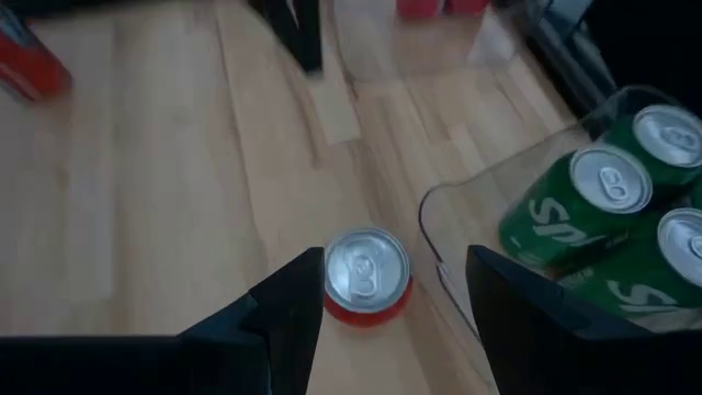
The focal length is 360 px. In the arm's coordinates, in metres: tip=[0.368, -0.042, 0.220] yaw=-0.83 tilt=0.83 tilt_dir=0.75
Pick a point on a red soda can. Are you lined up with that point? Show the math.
Red soda can: pixel (368, 275)
Going straight down, the gripper lands at: (375, 320)
Offset right in the picture ≈ -0.004 m
Offset up in the picture ≈ 0.024 m
Picture right, in the arm's axes = (cos(yaw), sin(yaw)) = (cos(-0.83), sin(-0.83)) = (0.675, -0.738)
Picture up, in the arm's axes = (-sin(yaw), cos(yaw)) = (0.738, 0.675)
Move = offset right * picture right + offset up * picture up = -0.004 * (0.675, -0.738) + 0.024 * (0.738, 0.675) = (0.015, 0.019) m
Goal = tip + move = (0.368, -0.042) + (0.015, 0.019) = (0.383, -0.023) m
Distance to move = sqrt(0.015^2 + 0.019^2) = 0.024 m
Lined up (within 0.02 m)? 0.024 >= 0.02, so no
